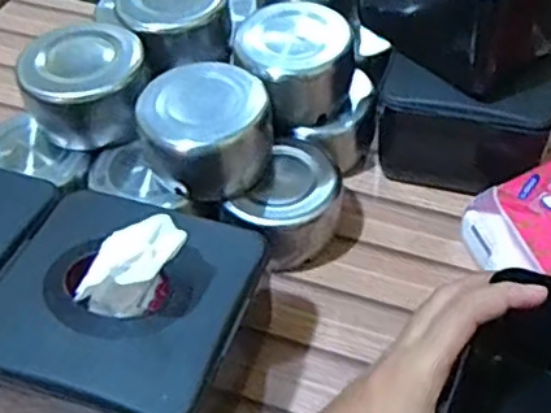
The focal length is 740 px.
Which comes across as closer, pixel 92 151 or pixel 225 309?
pixel 225 309

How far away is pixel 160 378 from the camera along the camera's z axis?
0.362 m

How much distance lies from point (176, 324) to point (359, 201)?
19.4cm

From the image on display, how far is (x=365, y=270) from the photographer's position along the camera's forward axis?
1.624 ft

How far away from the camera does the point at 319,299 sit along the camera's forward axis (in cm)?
48.0

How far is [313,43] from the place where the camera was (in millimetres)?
504

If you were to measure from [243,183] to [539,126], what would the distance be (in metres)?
0.192

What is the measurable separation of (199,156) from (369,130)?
0.149 meters

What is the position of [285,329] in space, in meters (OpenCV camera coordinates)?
(0.007, 0.075, 0.467)

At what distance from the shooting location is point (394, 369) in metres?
0.368

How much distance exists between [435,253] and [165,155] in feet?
0.629

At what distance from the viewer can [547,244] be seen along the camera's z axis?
16.56 inches

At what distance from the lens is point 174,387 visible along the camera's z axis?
1.181 feet

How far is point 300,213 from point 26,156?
19.4cm

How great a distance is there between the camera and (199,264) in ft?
1.295

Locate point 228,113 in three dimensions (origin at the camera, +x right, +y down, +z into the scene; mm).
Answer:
(-28, -58, 458)

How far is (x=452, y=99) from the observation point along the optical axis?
47.5 centimetres

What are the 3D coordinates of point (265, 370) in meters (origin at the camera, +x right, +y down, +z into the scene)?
(-0.004, 0.097, 0.454)

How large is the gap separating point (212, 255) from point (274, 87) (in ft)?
0.514
